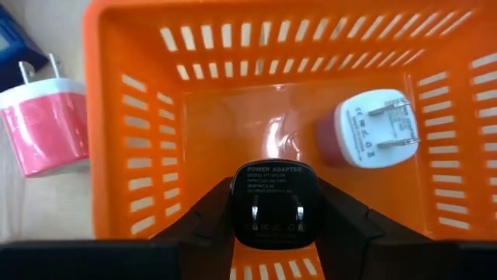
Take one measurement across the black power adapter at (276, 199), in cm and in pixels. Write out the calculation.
Actual size ≈ 2.8 cm
Endpoints: (276, 159), (276, 250)
Size in the image = 250 - 159 = 91 px
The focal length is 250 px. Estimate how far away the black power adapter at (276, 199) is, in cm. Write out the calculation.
Distance from the camera = focal length * actual size / size in the image = 250 * 2.8 / 91 = 7.7 cm
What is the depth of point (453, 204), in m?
0.118
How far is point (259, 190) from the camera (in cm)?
7.8
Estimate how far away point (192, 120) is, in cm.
12.2
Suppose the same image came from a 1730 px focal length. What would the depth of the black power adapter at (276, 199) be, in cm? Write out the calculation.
Distance from the camera = focal length * actual size / size in the image = 1730 * 2.8 / 91 = 53.2 cm
